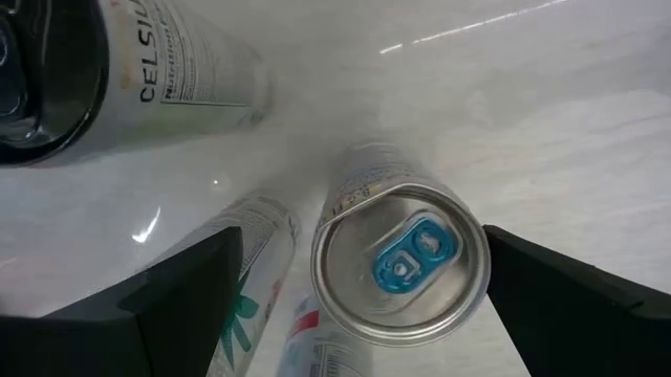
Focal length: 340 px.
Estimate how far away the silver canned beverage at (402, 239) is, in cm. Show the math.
True span ≈ 5.1 cm
Endpoints: (337, 321), (445, 186)
Span in the image = √((445 − 337)² + (321 − 186)²) = 173 px
Distance from the camera = focal length × true span ÷ span in the image = 340 × 5.1 ÷ 173 = 10.0 cm
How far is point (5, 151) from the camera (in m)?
0.08
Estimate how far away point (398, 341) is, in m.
0.10
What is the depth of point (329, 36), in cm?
21.4
